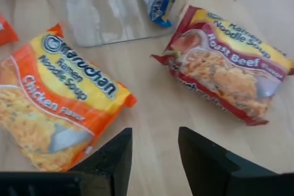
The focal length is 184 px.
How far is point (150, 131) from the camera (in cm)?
18.8
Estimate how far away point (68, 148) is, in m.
0.153
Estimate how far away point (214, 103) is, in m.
0.185
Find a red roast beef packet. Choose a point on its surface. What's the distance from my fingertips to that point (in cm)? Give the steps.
Where the fingertips would meet: at (155, 134), depth ≈ 10.9 cm
Red roast beef packet: at (227, 62), depth ≈ 18.1 cm
Ahead = object depth - fingertip depth = 18.1 - 10.9 = 7.2 cm
Right of the fingertips ≈ 7.8 cm
Down from the fingertips ≈ -5.8 cm
Distance = sqrt(ahead^2 + right^2 + down^2) = sqrt(7.2^2 + 7.8^2 + (-5.8)^2) = 12.1 cm
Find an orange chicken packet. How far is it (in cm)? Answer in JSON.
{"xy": [51, 96], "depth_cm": 16.6}
